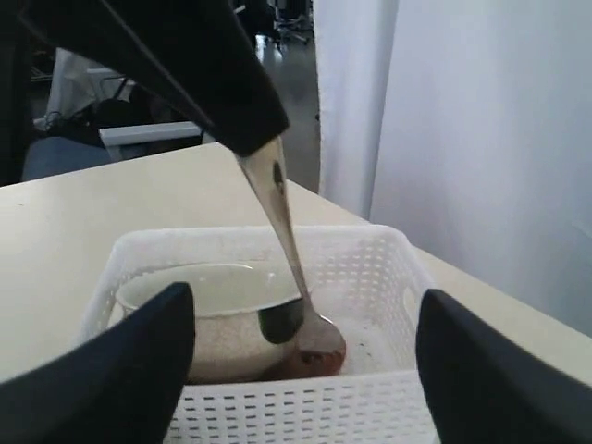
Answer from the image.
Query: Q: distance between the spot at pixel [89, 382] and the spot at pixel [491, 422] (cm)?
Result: 5.7
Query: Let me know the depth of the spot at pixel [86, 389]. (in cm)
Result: 6.7
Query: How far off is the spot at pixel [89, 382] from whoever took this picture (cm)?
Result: 6.9
